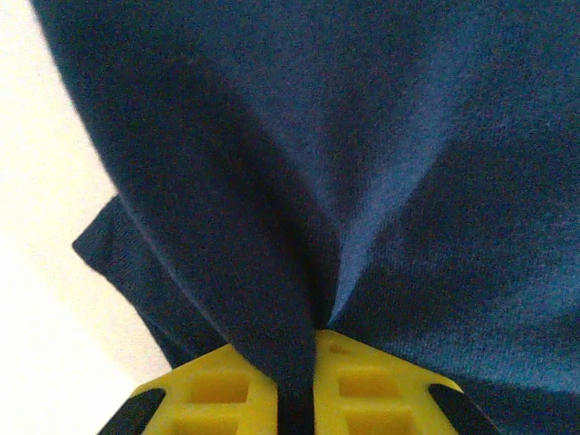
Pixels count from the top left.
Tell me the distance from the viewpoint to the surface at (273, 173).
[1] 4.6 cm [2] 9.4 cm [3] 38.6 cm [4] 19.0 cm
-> [2] 9.4 cm
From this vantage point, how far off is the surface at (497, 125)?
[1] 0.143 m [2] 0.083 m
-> [2] 0.083 m
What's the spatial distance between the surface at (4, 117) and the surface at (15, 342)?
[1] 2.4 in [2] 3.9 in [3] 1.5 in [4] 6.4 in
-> [1] 2.4 in
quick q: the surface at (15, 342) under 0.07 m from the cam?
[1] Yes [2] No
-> [2] No
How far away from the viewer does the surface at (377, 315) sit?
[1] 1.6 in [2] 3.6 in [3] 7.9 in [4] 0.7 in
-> [2] 3.6 in
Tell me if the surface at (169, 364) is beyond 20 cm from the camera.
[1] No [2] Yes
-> [1] No
